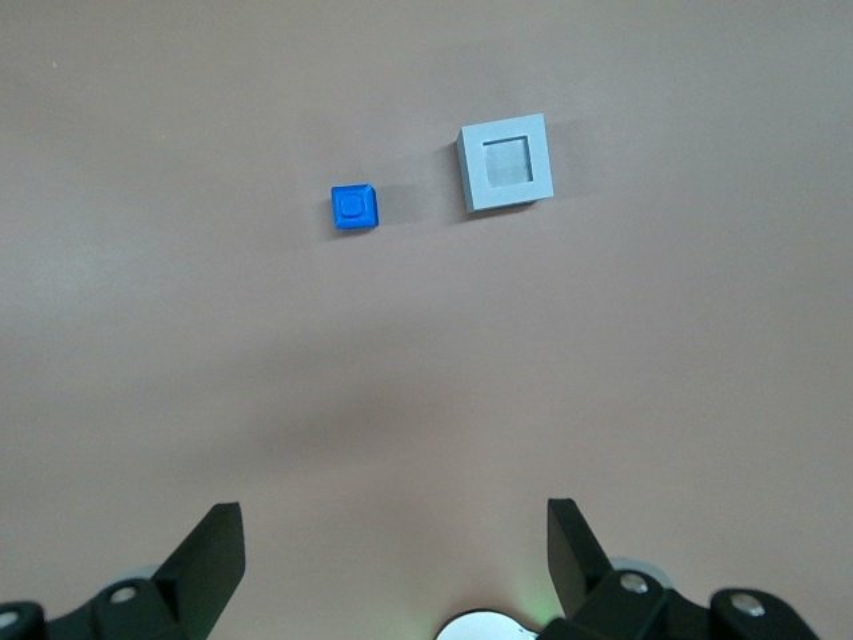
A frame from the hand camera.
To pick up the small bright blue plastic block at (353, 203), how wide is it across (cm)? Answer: 4.8 cm
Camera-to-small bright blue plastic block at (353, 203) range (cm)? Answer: 56.2 cm
